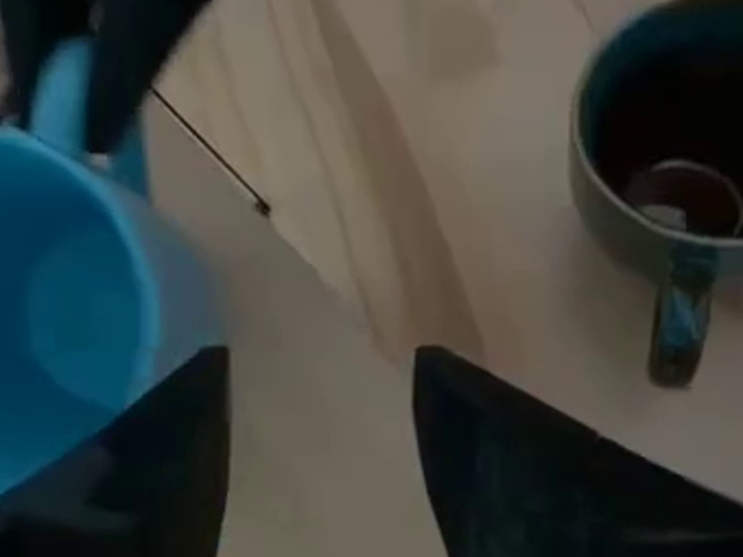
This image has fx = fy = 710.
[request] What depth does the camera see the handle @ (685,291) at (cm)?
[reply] About 23.6 centimetres.
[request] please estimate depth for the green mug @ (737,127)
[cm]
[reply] About 29.8 centimetres.
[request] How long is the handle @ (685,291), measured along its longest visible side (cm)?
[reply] About 4.8 centimetres.
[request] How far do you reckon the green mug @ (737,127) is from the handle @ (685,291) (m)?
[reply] About 0.108 metres.
